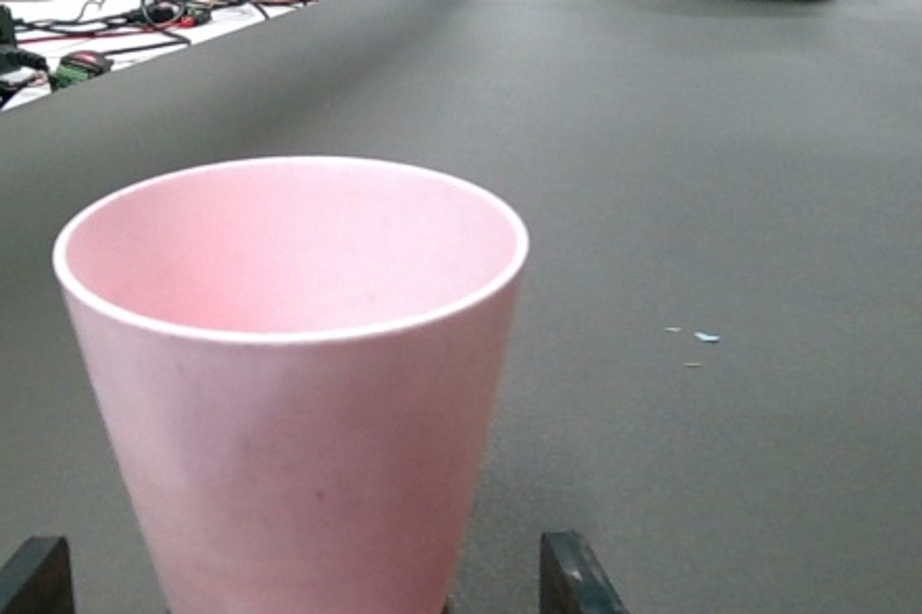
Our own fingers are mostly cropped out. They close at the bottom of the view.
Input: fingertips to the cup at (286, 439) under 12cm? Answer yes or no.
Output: yes
